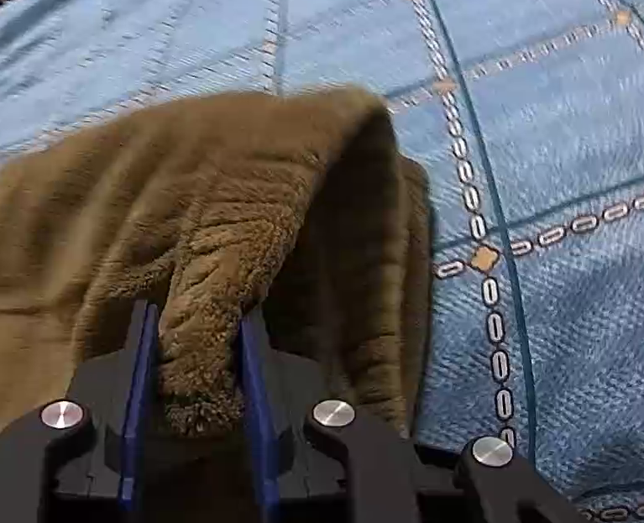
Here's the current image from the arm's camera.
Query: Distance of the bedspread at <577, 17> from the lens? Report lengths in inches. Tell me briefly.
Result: Somewhere near 11.1in.
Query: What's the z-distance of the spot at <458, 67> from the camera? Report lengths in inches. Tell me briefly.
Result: Estimated at 11.9in.
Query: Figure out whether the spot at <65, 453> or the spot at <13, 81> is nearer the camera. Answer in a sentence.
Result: The spot at <65, 453> is closer to the camera.
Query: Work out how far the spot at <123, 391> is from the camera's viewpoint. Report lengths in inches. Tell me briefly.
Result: Roughly 3.4in.
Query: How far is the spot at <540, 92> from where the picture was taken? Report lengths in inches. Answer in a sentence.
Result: It's 10.2in away.
